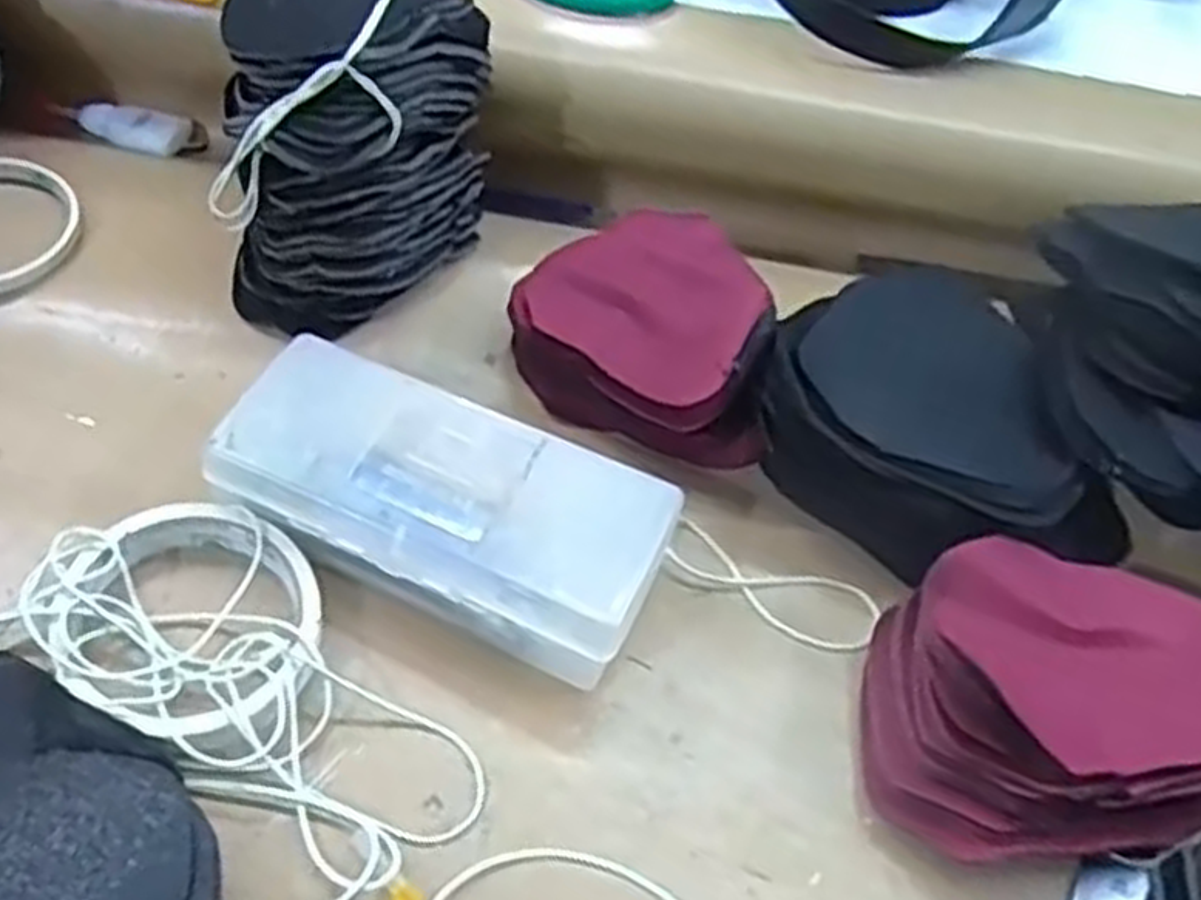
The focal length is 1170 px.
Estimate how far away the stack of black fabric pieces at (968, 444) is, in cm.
45.6
